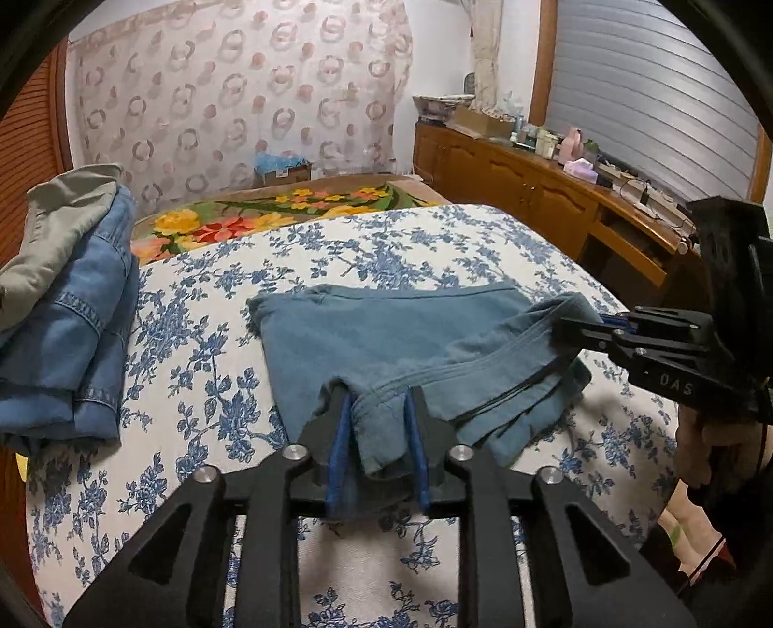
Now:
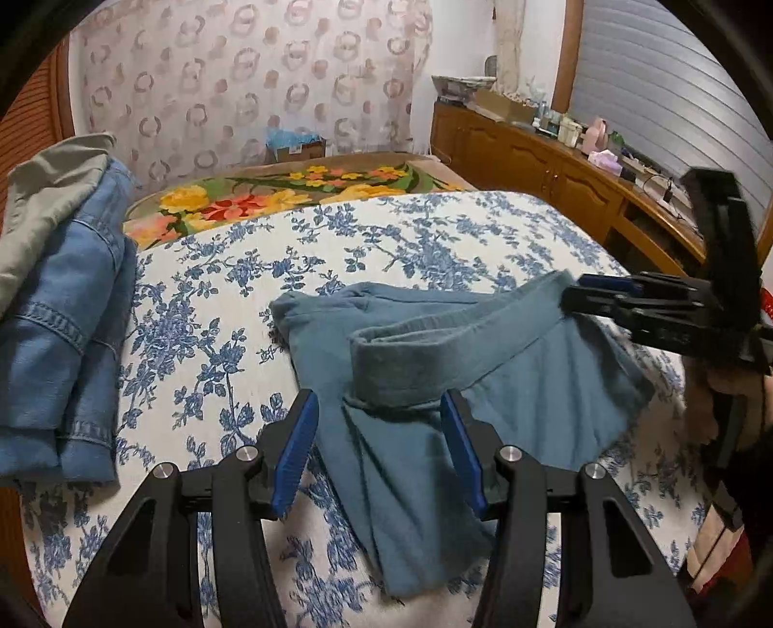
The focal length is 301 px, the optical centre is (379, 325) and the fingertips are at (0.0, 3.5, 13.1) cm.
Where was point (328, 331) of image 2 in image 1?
[289, 317]
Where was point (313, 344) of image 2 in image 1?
[278, 327]
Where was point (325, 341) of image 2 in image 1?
[287, 327]
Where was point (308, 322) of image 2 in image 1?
[274, 311]
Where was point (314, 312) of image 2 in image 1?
[279, 304]
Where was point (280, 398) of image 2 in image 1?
[252, 371]
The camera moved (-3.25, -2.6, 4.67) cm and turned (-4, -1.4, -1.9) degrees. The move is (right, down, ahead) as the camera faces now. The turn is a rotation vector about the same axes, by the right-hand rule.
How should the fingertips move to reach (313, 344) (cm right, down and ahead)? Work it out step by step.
Same point in image 1: (278, 327)
Lens distortion: small
Corrected for the turn = (278, 327) rotated by (4, 1.4, 1.9) degrees = (286, 303)
Parallax in y = 303 - 344 = -41 px
Pixels from centre = 303 - 325 = -22 px
Depth = (focal length * move down - pixels from centre * move ahead) / parallax = (301 * (-2.6) - (-22) * 4.67) / (-41) = (-782.6 - (-102.74)) / (-41) = -679.86 / (-41) = 16.6 cm
Right of the camera = (x - centre x) * depth / focal length = (313 - 379) * 16.6 / 301 = -3.6 cm
Down from the camera = (y - centre y) * depth / focal length = (344 - 325) * 16.6 / 301 = 1.0 cm
Offset = (right, down, depth) - fingertips = (-3.6, 1.0, 16.6) - (0.0, 3.5, 13.1) = (-3.6, -2.5, 3.5) cm
Would closing now pinch that exact spot? no
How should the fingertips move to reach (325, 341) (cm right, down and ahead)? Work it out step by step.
Same point in image 1: (287, 327)
Lens distortion: small
Corrected for the turn = (287, 327) rotated by (4, 1.4, 1.9) degrees = (295, 303)
Parallax in y = 303 - 341 = -38 px
Pixels from centre = 303 - 325 = -22 px
Depth = (focal length * move down - pixels from centre * move ahead) / parallax = (301 * (-2.6) - (-22) * 4.67) / (-38) = (-782.6 - (-102.74)) / (-38) = -679.86 / (-38) = 17.9 cm
Right of the camera = (x - centre x) * depth / focal length = (325 - 379) * 17.9 / 301 = -3.2 cm
Down from the camera = (y - centre y) * depth / focal length = (341 - 325) * 17.9 / 301 = 1.0 cm
Offset = (right, down, depth) - fingertips = (-3.2, 1.0, 17.9) - (0.0, 3.5, 13.1) = (-3.2, -2.5, 4.8) cm
Would closing now pinch that exact spot? no
